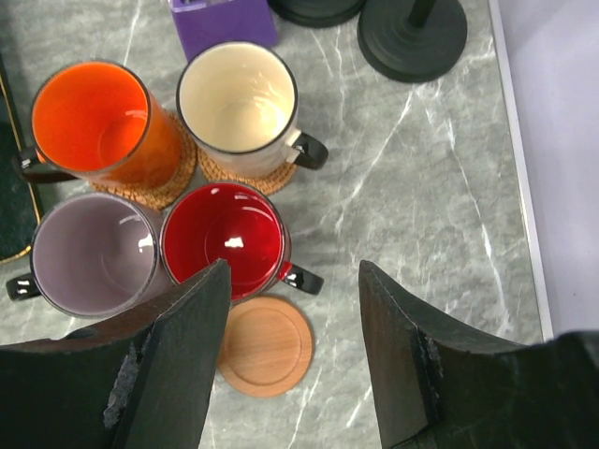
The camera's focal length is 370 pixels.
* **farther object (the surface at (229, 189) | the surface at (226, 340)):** surface at (226, 340)
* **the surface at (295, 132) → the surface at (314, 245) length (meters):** 0.117
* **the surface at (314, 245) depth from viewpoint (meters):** 0.350
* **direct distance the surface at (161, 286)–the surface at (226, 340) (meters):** 0.090
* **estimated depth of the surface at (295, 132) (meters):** 0.276
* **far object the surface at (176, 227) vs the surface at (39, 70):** surface at (39, 70)
